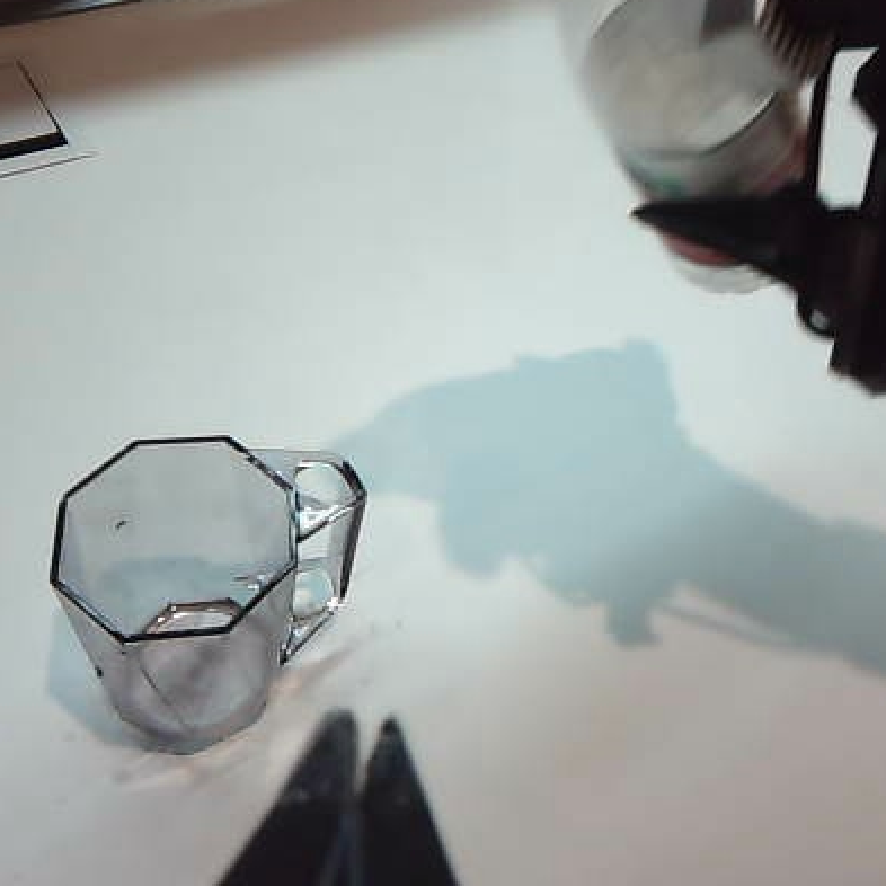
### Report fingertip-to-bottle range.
~9.2 in.

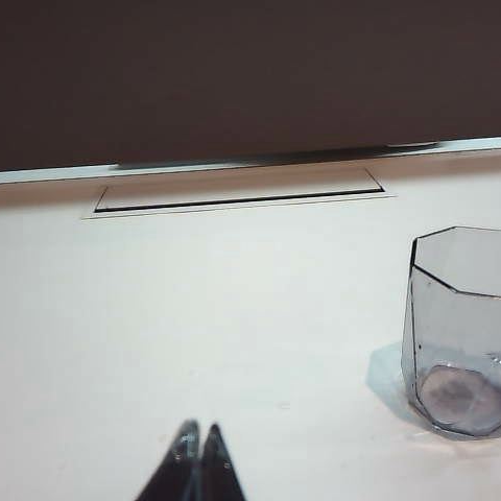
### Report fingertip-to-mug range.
~7.9 in.

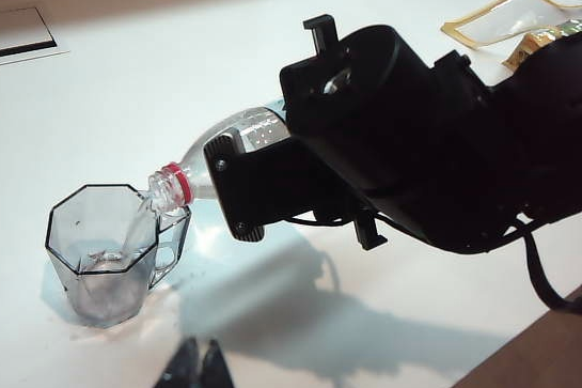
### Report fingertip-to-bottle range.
~9.8 in.

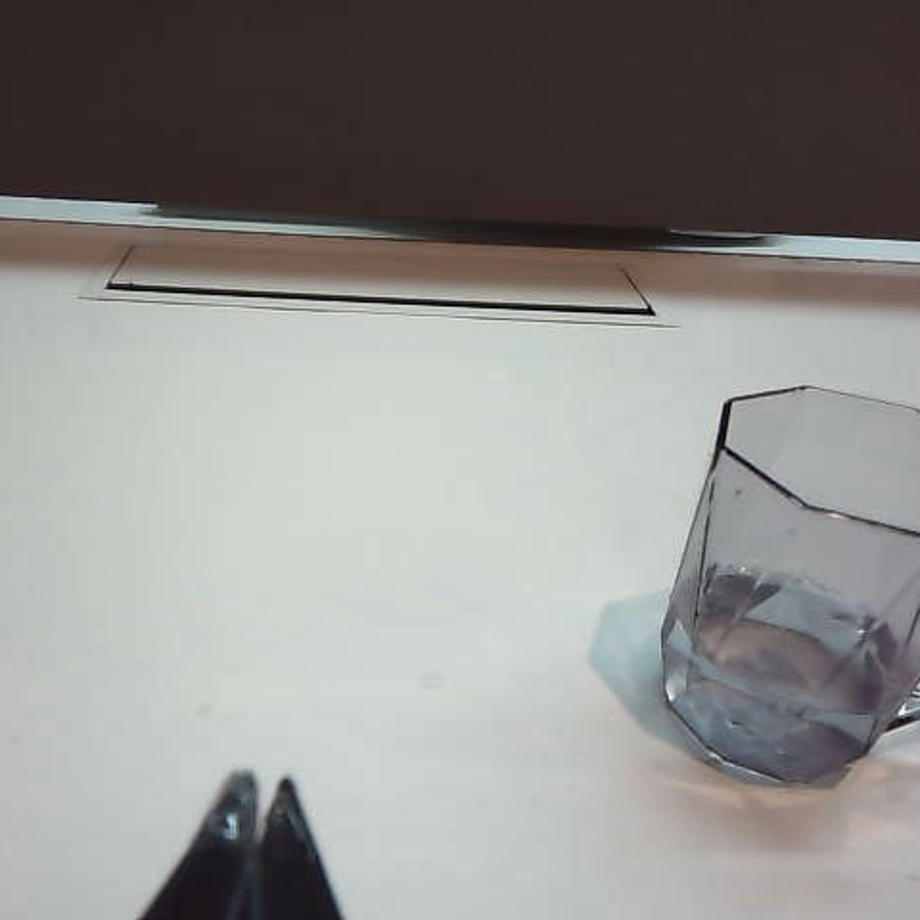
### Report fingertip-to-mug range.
~7.7 in.

